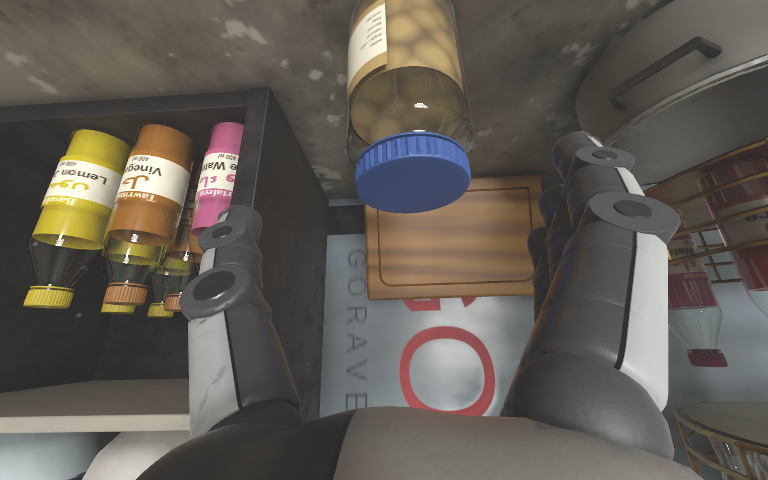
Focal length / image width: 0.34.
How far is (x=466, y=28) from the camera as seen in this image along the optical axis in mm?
266

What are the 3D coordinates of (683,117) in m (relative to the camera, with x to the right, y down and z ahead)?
(0.374, -0.153, 0.351)

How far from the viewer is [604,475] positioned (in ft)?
0.092

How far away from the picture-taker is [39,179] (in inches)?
16.17

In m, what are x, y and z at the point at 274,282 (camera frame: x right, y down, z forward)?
(-0.120, 0.047, 0.309)

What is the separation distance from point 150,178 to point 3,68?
0.176m

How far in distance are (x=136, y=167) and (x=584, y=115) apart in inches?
19.87

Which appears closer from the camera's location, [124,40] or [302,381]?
[124,40]

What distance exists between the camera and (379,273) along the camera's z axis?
50.0 centimetres

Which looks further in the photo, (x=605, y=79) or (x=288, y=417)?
(x=605, y=79)

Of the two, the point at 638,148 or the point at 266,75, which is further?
the point at 638,148

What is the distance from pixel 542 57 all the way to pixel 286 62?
0.882 ft

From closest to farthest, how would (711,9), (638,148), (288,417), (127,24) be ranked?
1. (288,417)
2. (711,9)
3. (127,24)
4. (638,148)

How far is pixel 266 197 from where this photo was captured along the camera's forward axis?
0.979 feet

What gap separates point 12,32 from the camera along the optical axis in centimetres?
25.9

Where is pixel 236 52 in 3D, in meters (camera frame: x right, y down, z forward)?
(-0.148, -0.188, 0.282)

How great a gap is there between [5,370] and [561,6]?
2.504 feet

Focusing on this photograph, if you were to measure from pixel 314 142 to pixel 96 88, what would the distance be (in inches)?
9.60

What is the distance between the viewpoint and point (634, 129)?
1.231 ft

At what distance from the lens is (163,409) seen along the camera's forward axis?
24.4cm

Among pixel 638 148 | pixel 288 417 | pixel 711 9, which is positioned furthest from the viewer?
pixel 638 148

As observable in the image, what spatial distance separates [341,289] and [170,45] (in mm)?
395

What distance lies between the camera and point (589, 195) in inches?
3.04
